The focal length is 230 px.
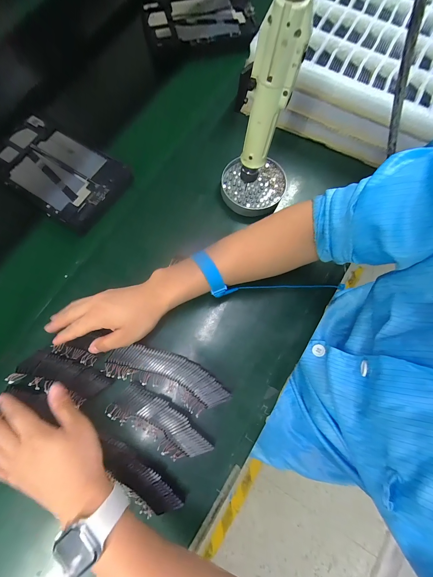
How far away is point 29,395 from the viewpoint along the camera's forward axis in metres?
0.292

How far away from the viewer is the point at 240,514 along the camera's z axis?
840mm

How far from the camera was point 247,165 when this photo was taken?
339mm

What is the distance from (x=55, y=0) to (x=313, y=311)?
106.2 cm

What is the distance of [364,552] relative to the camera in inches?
32.97

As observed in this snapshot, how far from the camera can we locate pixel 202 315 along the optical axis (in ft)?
1.204

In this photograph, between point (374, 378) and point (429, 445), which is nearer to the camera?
point (429, 445)

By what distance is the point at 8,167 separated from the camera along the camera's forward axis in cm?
40.7

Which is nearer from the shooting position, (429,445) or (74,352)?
(429,445)

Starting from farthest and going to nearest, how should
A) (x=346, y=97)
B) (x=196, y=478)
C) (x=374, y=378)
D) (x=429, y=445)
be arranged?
(x=346, y=97)
(x=196, y=478)
(x=374, y=378)
(x=429, y=445)

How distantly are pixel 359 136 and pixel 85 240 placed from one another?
0.516 m

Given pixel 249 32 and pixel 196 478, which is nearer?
pixel 196 478

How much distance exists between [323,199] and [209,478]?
0.406 metres

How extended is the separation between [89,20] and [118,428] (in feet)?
3.625

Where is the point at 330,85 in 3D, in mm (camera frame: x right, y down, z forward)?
(166, -302, 413)

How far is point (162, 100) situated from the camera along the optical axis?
1.520 feet

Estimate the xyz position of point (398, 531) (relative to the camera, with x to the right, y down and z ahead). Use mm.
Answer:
(156, 214, 195)

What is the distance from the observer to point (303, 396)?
1.278ft

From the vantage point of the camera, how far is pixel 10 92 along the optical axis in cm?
77.3

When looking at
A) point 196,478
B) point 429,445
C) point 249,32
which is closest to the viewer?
point 429,445

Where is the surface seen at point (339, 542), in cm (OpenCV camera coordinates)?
(47.4, 101.0, 84.8)

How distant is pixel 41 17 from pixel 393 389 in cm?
119.3

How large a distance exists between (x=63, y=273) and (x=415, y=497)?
0.516m
